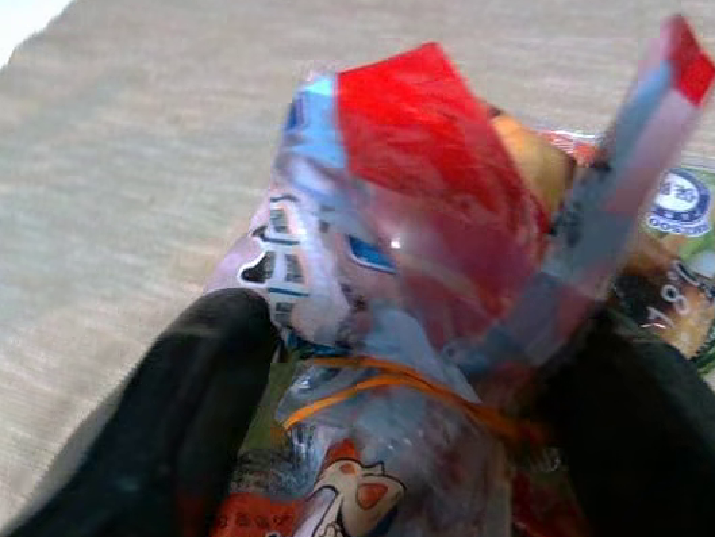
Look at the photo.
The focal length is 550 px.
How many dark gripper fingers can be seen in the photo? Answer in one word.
Two
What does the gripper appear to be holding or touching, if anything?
The gripper appears to be holding a crinkled plastic packet tied with a band.
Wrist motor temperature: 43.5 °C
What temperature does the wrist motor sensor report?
The wrist motor sensor reports 43.5 °C.
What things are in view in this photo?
Colourful plastic packets, an orange band, two dark gripper fingers and a pale beige surface are in view.
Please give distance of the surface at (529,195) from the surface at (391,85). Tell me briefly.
0.027 m
